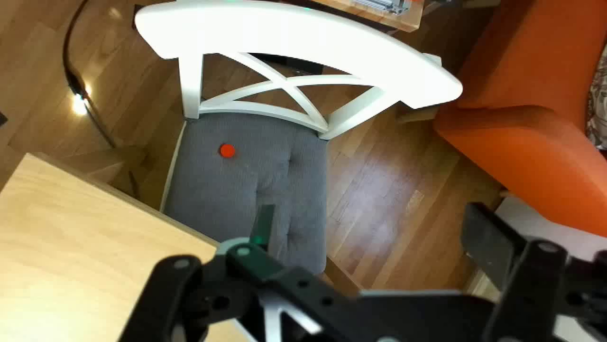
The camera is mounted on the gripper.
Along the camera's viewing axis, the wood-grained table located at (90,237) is 554 mm out.
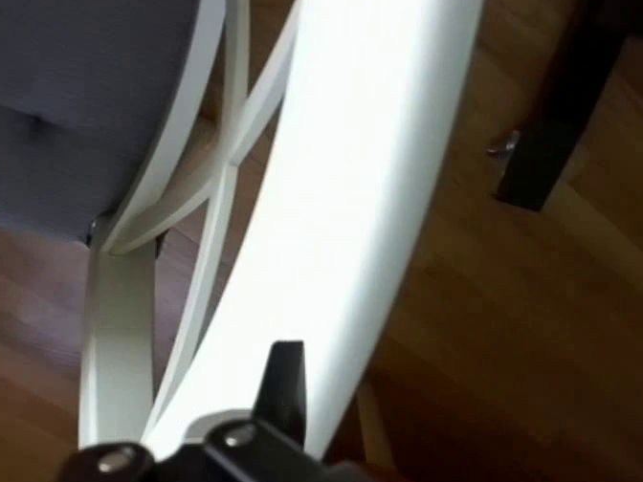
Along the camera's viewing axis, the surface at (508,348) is 1280 mm out.
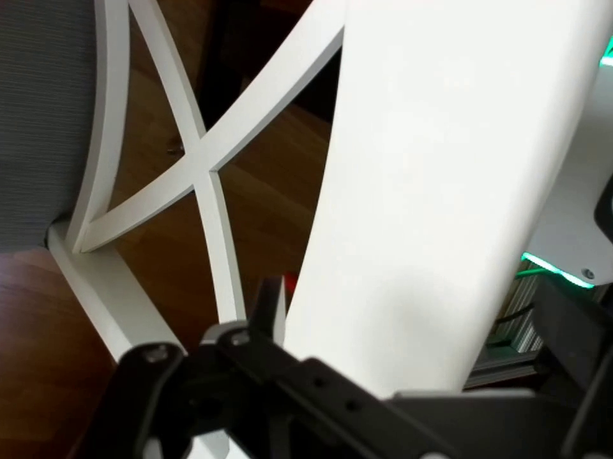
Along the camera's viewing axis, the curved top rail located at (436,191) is 179 mm out.
